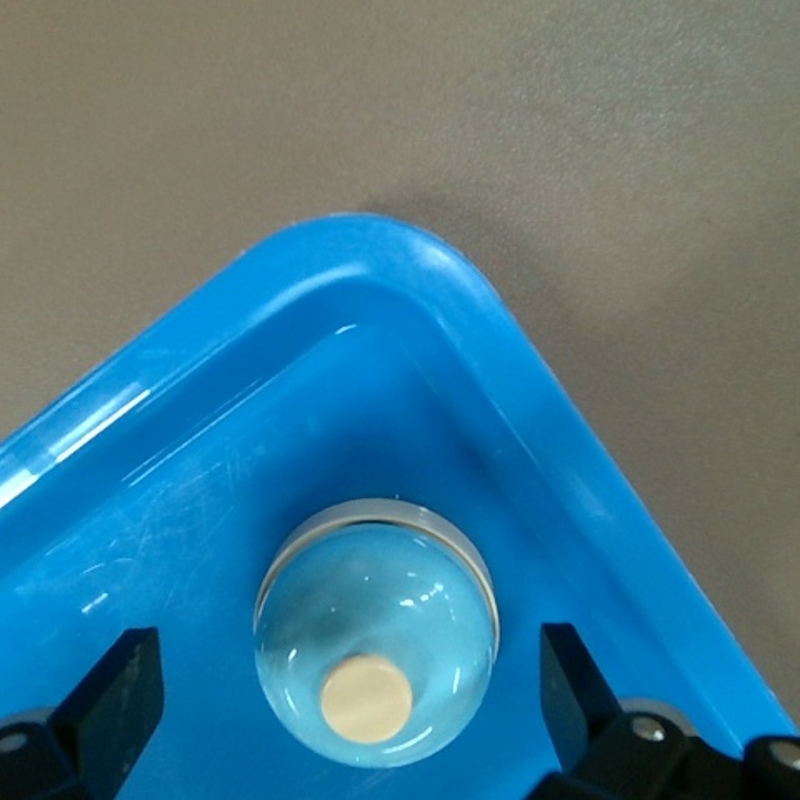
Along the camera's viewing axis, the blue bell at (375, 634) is 14 cm out.
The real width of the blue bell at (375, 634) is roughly 6 cm.
